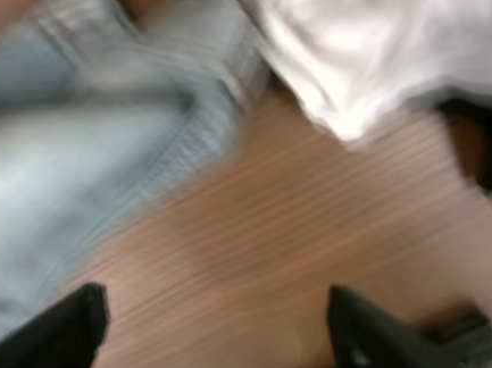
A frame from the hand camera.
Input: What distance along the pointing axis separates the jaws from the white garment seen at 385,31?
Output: 0.145 metres forward.
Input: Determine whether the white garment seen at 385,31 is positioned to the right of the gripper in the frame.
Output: Yes
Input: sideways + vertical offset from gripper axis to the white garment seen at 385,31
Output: 0.093 metres right, 0.055 metres up.
